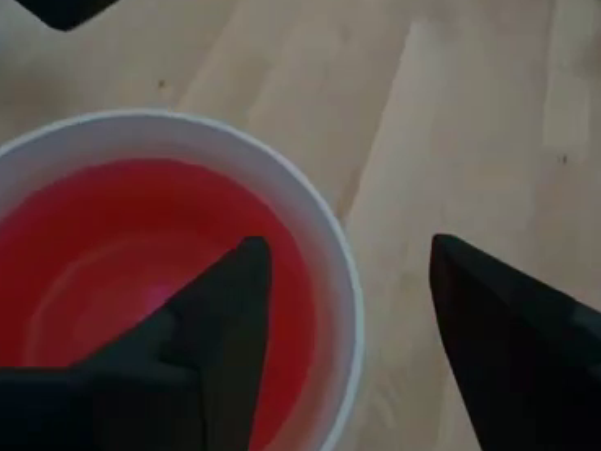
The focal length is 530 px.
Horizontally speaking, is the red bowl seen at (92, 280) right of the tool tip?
no
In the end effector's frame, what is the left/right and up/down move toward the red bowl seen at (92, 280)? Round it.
The gripper should go 10 centimeters left and 6 centimeters down.
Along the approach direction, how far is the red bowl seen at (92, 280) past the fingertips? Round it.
10 centimeters along the approach axis.
